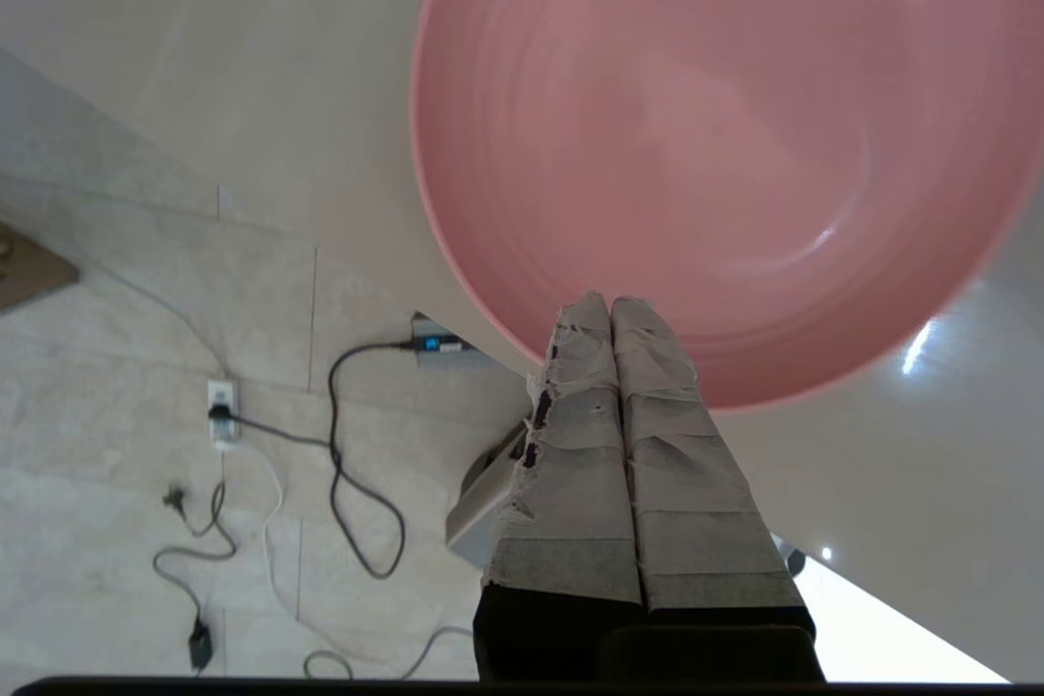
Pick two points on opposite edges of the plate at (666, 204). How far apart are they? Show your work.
Actual span ≈ 19.2 cm
Edges: (424, 204), (1025, 204)
Span in the image = 1025 - 424 = 601 px
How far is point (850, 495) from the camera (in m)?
0.292
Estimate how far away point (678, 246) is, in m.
0.239
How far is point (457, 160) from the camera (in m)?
0.215
